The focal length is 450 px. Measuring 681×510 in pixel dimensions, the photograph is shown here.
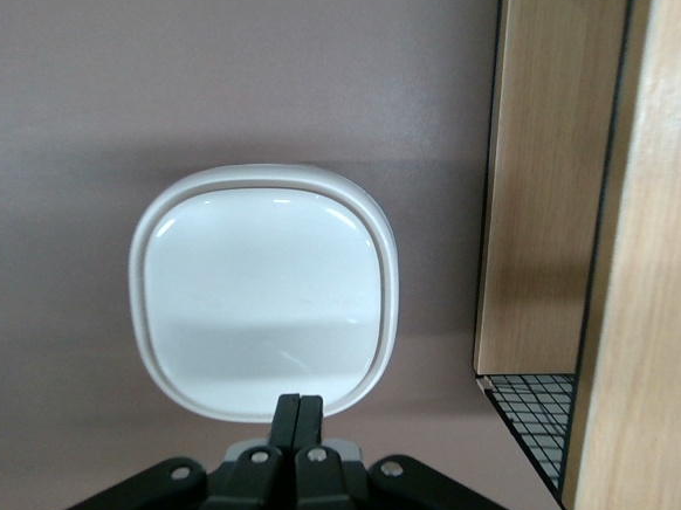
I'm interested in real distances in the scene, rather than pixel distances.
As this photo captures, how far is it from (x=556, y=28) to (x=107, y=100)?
1.058ft

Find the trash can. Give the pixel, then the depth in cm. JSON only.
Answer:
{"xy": [263, 290], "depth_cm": 22.1}

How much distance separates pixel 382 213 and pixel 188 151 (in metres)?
0.184

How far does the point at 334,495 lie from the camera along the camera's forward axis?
9.0 cm

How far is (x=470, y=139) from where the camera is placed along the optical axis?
341 mm

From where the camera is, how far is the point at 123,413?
1.266ft

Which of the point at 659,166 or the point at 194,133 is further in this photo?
the point at 194,133

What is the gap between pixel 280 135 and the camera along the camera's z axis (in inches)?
13.25

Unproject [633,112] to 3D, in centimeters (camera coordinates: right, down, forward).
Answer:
(11.1, -5.4, 17.1)

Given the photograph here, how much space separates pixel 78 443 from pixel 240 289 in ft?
0.958

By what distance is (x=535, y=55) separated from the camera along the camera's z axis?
1.019 feet

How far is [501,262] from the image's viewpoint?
1.132ft

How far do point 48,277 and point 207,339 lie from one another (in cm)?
21.3

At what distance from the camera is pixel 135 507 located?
92mm

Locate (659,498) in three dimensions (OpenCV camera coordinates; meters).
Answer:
(0.152, 0.116, 0.216)

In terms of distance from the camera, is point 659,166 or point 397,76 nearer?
point 659,166

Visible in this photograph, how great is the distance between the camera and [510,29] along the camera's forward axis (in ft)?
1.009

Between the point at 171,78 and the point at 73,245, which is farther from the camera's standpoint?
the point at 73,245
